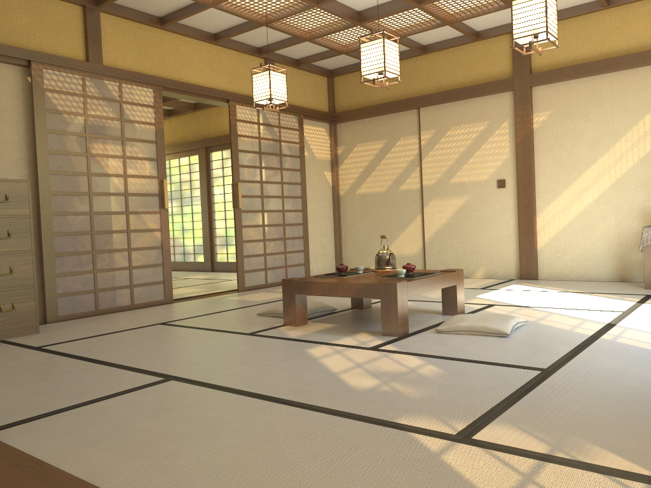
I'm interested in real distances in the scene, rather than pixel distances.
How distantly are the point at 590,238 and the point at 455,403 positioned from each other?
4.66m

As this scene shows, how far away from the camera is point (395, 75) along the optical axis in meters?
4.36

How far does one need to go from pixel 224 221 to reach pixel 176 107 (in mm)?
2150

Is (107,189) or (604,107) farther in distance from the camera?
(604,107)

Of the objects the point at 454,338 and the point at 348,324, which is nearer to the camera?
the point at 454,338

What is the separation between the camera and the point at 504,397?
7.58 ft

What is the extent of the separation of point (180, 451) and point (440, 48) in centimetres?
639

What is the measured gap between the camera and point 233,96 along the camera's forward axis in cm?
668

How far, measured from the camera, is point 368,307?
16.1ft

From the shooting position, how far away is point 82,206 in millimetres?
5165

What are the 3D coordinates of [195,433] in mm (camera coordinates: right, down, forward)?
(-474, 692, 2055)

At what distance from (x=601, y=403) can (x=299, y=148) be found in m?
5.87

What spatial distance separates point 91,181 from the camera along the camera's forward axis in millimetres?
5225

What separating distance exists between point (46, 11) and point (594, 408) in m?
5.29

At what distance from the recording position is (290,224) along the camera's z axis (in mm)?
7383

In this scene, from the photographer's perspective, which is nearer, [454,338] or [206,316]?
[454,338]

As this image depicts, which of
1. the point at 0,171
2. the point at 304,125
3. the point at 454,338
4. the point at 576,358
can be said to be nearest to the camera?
the point at 576,358

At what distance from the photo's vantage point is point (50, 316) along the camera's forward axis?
4.91m

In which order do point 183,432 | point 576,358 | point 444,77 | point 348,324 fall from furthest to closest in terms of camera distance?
point 444,77
point 348,324
point 576,358
point 183,432

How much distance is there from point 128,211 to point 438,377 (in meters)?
3.91

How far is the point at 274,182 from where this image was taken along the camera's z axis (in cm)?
716

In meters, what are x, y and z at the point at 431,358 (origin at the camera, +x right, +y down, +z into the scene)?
(0.57, 0.61, 3.01)

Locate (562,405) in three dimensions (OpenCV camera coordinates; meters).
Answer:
(0.91, 0.62, 2.18)
